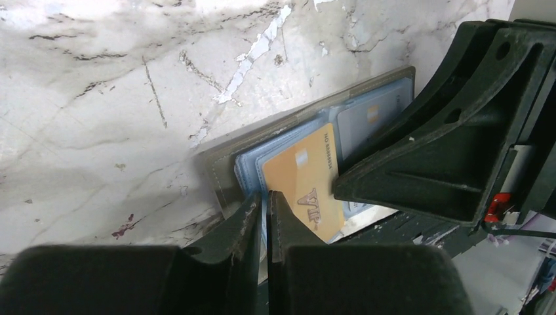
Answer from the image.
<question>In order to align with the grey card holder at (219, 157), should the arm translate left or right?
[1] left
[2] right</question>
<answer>[1] left</answer>
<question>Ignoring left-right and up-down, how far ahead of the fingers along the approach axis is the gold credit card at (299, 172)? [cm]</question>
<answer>1.8 cm.</answer>
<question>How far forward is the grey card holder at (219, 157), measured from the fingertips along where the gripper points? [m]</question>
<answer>0.017 m.</answer>
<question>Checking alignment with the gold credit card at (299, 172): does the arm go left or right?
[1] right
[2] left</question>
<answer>[1] right</answer>
